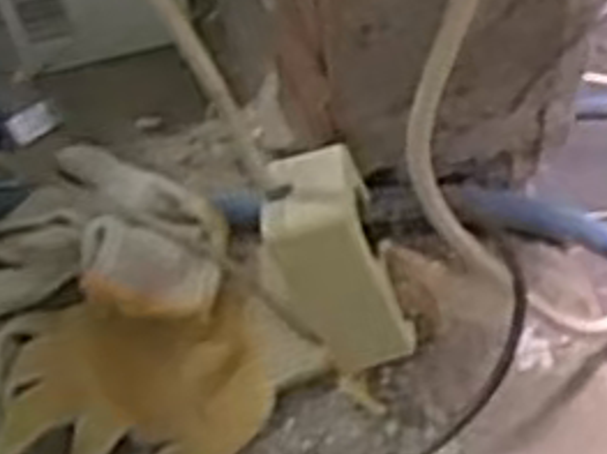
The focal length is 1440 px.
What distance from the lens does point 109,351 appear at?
2.359 ft

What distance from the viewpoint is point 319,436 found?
0.73m

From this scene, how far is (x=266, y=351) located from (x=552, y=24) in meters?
0.22

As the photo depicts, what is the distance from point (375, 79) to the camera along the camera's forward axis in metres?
0.70

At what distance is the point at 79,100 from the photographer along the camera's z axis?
854mm

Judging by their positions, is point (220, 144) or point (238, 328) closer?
point (238, 328)

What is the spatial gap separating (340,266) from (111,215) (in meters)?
0.14

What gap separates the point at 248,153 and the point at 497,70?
164 mm

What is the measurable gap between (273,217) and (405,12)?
0.11 metres

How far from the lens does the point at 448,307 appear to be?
754 millimetres

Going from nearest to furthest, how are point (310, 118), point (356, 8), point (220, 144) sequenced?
1. point (356, 8)
2. point (310, 118)
3. point (220, 144)

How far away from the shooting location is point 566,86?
2.533 ft

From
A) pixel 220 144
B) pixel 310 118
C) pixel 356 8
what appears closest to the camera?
pixel 356 8

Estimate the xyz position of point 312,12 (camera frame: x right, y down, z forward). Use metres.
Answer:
(0.004, -0.100, 0.666)

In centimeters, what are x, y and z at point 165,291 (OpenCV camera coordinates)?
(-7.1, 3.3, 73.7)

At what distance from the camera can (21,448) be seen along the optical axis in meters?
0.70

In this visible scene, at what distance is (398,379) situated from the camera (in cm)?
74.1

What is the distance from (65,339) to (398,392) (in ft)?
0.56

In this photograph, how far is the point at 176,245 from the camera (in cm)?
74.9

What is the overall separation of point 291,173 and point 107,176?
5.52 inches

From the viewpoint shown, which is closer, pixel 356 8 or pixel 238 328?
pixel 356 8

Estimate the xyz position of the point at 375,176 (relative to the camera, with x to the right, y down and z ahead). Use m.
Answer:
(0.038, -0.027, 0.772)
